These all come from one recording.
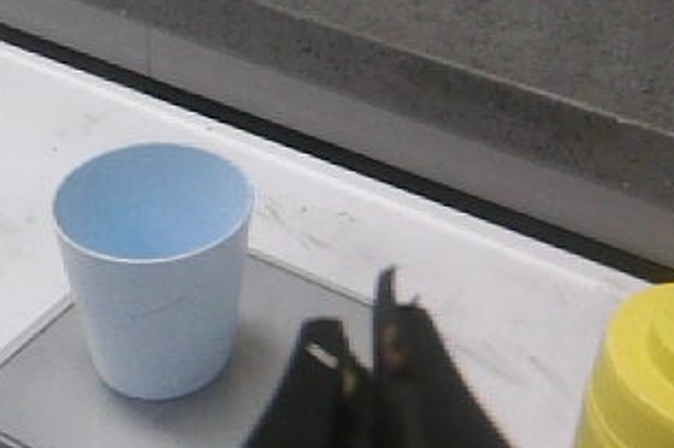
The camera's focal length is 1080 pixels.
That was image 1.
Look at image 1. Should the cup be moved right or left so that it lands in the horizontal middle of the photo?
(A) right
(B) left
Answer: A
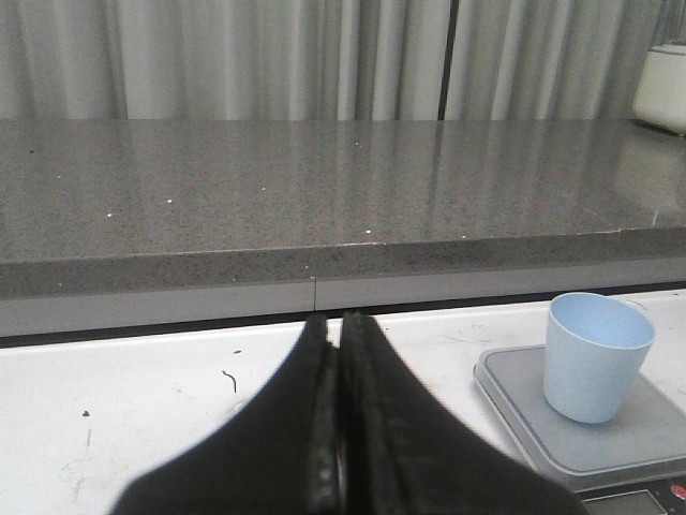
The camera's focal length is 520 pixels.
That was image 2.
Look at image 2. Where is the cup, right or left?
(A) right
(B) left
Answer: A
